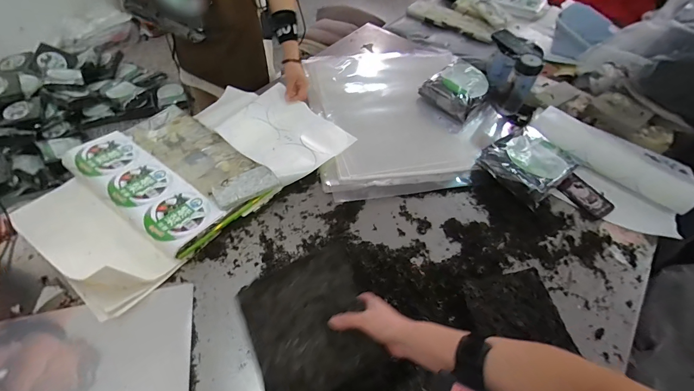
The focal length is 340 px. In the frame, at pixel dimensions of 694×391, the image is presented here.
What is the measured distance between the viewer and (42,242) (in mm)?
742

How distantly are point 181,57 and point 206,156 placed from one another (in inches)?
28.15

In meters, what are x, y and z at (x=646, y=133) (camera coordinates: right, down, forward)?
(0.912, -0.190, 1.021)

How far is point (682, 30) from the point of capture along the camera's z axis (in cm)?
92.1

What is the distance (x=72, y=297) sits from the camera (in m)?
0.68

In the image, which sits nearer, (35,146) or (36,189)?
(36,189)

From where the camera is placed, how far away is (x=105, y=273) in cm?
63.4

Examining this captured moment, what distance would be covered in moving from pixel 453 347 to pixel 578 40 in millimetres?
1203

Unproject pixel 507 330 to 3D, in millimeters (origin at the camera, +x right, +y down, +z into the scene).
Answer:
(311, 260, 648)

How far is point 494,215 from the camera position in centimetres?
85.9

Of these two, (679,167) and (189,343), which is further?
(679,167)

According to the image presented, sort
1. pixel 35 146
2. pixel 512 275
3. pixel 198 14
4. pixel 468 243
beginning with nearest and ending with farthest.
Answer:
pixel 512 275, pixel 468 243, pixel 198 14, pixel 35 146

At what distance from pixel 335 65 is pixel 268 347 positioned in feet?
3.27

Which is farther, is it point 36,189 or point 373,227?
point 36,189

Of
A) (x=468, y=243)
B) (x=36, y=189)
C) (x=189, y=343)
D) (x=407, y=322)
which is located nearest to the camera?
(x=407, y=322)

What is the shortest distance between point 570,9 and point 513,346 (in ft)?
4.46

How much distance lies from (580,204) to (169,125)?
116.9 centimetres

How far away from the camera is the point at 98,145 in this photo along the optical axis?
877 millimetres

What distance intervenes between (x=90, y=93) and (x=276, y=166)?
1.78 metres

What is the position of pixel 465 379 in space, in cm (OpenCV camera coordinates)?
(14.4, 22.3, 40.7)

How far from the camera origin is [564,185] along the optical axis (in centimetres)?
94.9

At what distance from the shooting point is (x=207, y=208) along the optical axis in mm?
785

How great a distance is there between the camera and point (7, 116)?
173.9 cm
